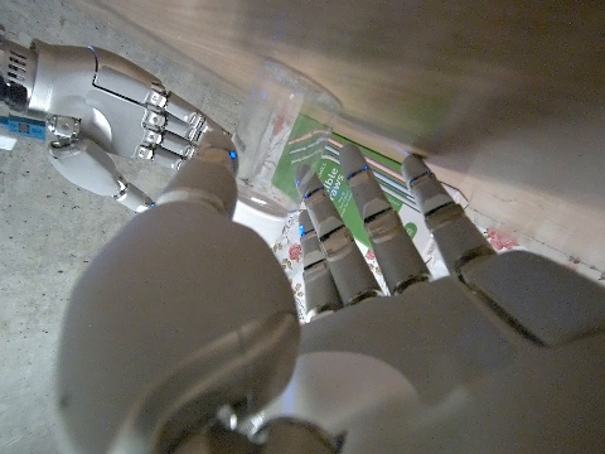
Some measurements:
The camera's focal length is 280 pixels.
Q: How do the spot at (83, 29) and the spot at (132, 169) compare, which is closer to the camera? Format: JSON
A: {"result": "spot at (83, 29)"}
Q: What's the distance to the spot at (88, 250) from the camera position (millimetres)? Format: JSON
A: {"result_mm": 833}
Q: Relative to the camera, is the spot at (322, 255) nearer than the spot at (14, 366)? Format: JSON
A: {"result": true}
